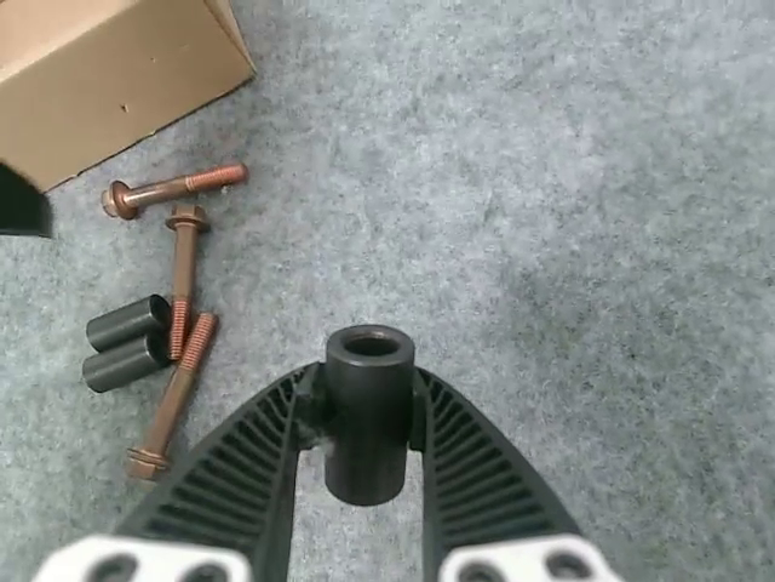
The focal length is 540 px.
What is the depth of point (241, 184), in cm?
27.9
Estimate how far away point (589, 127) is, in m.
0.243
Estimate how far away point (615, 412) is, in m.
0.203
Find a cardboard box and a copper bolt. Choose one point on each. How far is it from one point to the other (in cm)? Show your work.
Cardboard box: pixel (98, 73), depth: about 26.0 cm
Copper bolt: pixel (122, 200), depth: about 27.8 cm
Gap across the image: about 5.8 cm
Depth gap = 27.8 - 26.0 = 1.8 cm
Distance = sqrt(gap across the image^2 + depth gap^2) = sqrt(5.8^2 + 1.8^2) = 6.1 cm
